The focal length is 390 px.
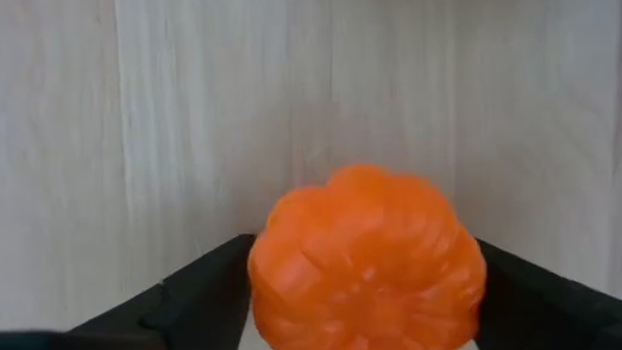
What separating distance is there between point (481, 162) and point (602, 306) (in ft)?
0.17

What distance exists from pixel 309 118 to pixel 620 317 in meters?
0.08

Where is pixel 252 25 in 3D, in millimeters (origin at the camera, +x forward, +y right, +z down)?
(104, -16, -40)

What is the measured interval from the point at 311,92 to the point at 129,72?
0.05 m

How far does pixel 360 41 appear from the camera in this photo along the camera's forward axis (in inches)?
4.14

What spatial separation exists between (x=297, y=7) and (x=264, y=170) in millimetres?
45

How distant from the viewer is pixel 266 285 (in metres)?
0.07

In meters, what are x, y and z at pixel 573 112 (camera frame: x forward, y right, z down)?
(0.107, 0.074, -0.018)

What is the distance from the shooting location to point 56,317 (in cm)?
10.7

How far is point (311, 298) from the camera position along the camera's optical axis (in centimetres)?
7.2

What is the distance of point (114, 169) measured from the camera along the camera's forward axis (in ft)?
0.35

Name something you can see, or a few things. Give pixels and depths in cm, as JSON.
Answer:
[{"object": "orange ball", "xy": [365, 280], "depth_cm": 7.2}]

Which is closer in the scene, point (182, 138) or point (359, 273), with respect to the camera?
point (359, 273)

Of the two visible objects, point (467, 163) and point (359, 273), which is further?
point (467, 163)

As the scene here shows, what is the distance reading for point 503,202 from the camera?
108 millimetres

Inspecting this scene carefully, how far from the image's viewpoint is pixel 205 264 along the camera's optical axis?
83 mm

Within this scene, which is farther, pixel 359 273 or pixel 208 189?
pixel 208 189

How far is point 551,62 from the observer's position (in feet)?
0.35
